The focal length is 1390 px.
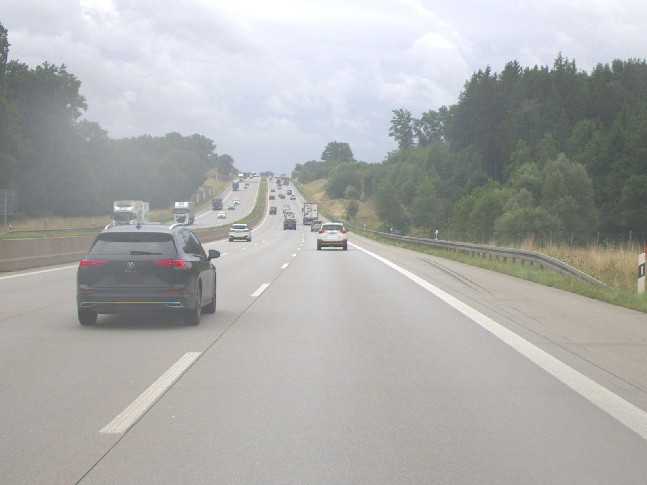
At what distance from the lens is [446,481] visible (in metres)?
8.20

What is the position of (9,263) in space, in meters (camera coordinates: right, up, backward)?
(-9.43, -0.63, -41.61)

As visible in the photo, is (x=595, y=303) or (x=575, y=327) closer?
(x=575, y=327)

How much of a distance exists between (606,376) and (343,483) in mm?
6414

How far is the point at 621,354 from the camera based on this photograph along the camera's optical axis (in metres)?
16.2

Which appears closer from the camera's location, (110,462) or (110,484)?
(110,484)

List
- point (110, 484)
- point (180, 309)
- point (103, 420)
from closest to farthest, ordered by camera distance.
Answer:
1. point (110, 484)
2. point (103, 420)
3. point (180, 309)

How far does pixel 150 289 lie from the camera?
17112mm

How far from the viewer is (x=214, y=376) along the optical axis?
13632 millimetres

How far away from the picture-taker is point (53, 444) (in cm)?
950

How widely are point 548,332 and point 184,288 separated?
207 inches

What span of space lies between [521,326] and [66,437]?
11.5m

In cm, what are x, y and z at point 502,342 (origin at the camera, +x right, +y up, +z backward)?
(227, -126, -1758)

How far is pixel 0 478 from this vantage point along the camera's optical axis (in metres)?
8.21

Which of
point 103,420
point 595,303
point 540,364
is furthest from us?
point 595,303

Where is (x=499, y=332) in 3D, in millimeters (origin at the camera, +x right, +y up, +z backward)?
(2439, -1236, -19245)

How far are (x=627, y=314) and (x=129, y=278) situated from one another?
31.9ft

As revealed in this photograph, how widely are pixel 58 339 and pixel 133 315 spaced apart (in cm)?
105

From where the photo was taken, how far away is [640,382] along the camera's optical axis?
13.4 meters

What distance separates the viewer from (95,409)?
11.2 metres

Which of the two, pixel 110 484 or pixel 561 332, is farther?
pixel 561 332

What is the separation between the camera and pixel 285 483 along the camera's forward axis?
8.06 metres

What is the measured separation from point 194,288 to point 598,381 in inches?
245
